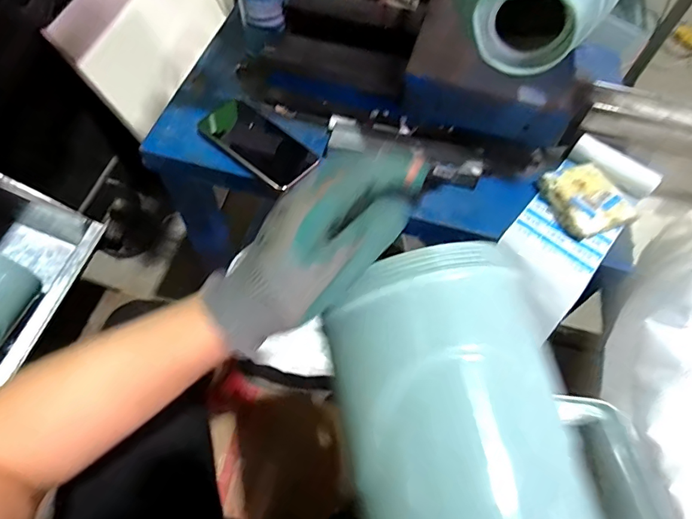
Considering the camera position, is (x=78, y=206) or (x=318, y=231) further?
(x=78, y=206)

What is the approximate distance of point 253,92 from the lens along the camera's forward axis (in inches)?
27.09

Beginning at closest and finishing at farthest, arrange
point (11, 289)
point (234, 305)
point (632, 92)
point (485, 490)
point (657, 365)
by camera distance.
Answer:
point (485, 490)
point (234, 305)
point (657, 365)
point (632, 92)
point (11, 289)

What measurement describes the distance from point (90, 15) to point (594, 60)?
1021 millimetres

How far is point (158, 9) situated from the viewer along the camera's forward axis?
116.4cm

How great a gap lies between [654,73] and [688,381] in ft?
5.879

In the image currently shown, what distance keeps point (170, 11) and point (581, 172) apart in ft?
3.645

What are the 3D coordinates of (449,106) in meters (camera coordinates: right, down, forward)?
(0.129, -0.191, 0.573)

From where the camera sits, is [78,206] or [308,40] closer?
[308,40]

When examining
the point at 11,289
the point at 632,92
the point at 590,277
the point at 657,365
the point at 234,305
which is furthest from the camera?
the point at 11,289

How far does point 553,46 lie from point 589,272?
288mm

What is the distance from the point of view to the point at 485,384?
30.3cm

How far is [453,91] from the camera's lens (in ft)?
1.830

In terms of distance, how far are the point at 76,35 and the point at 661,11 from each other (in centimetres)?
148.8

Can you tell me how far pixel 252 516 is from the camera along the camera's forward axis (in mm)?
855

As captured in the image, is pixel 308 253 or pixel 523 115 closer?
pixel 308 253

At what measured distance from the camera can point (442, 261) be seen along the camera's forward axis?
0.310 metres

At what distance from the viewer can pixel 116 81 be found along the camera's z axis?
108.5cm

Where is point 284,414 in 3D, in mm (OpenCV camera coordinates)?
(-126, 317, 937)

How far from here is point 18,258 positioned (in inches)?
36.58

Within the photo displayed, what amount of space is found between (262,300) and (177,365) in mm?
76

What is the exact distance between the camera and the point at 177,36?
4.043 ft

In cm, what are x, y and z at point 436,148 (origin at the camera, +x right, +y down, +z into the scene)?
(12.0, -14.6, 60.3)
